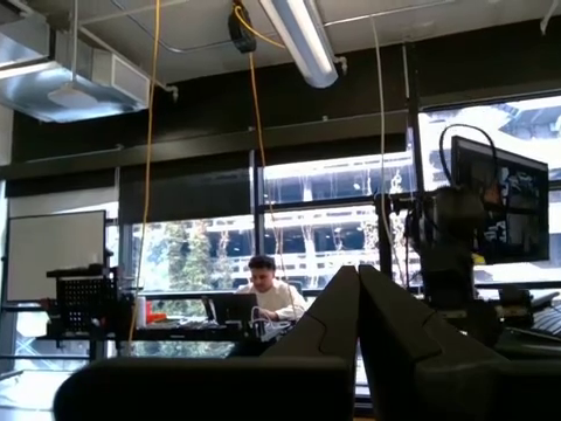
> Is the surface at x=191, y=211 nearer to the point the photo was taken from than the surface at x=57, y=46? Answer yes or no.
no
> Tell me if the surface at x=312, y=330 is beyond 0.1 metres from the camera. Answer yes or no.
no
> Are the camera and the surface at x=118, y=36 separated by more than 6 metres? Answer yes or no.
no
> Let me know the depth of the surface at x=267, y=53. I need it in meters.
3.38
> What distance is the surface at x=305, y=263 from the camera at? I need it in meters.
3.31
